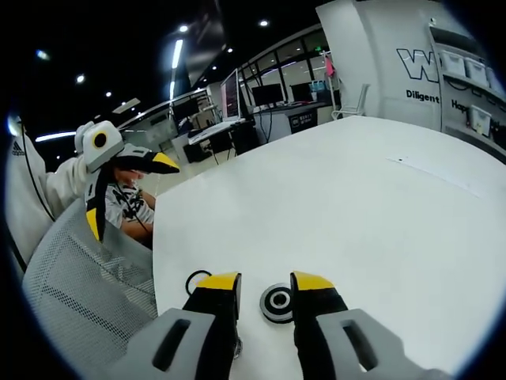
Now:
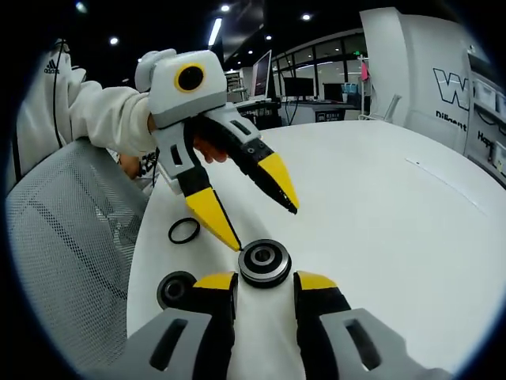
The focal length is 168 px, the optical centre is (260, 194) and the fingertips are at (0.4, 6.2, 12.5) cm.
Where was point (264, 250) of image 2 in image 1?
[281, 294]
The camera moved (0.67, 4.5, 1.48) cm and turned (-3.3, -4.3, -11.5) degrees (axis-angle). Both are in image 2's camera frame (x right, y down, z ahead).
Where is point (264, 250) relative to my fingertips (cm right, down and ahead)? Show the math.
In image 1: (281, 294)
Lens distortion: too large to triangulate
Depth ~ 13.3 cm
Right of the camera ~ 0.3 cm
Down from the camera ~ 4.6 cm
From the fingertips = (right, down, depth) - fingertips = (0.3, 4.6, 13.3) - (0.4, 6.2, 12.5) = (-0.1, -1.6, 0.8) cm
Is that point where the fingertips would close? maybe
